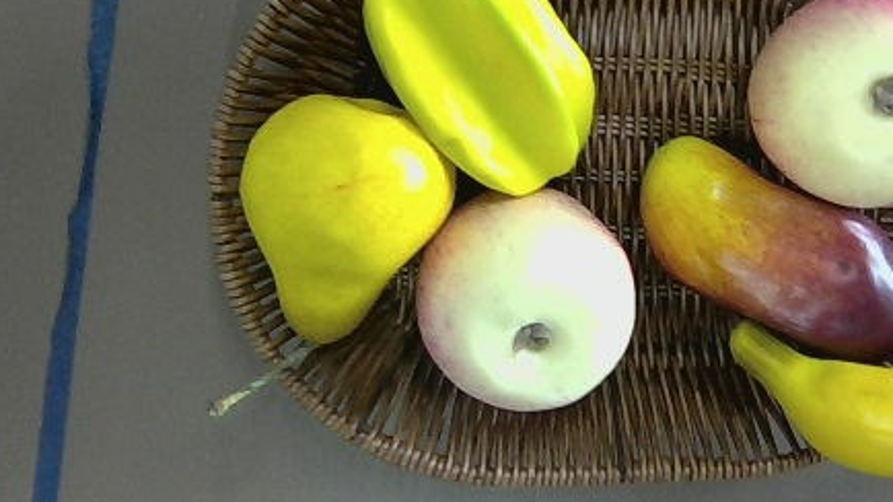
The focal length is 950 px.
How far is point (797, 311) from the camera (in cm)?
35.4
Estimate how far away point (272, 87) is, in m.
0.36
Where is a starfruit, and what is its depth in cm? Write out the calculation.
Location: (474, 48)
Opposite edges: (404, 106), (552, 6)
Span in the image = √((552 - 404)² + (106 - 6)²) = 179 px
Real span ≈ 6.4 cm
Distance = focal length × real span / span in the image = 950 × 6.4 / 179 = 34.0 cm
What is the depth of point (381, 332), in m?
0.39
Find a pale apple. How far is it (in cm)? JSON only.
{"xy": [863, 95], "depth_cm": 33.0}
